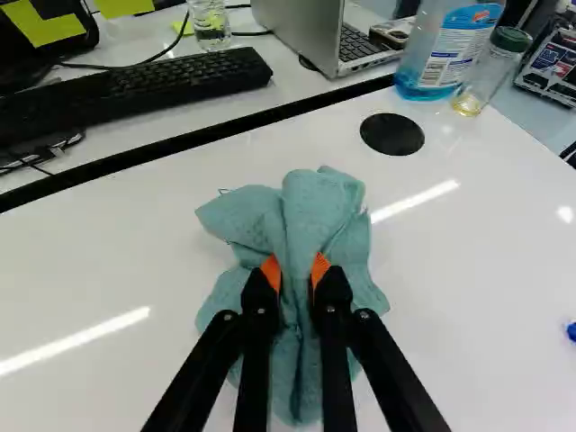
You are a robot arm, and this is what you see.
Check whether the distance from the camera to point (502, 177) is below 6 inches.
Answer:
No.
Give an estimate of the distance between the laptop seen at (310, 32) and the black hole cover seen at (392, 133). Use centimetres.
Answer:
22 centimetres.
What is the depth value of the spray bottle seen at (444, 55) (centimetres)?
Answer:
29 centimetres.
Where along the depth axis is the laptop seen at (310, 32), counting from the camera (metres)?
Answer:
0.34 metres.
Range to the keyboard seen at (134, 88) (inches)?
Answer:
12 inches.
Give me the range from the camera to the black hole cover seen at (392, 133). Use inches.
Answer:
12 inches.
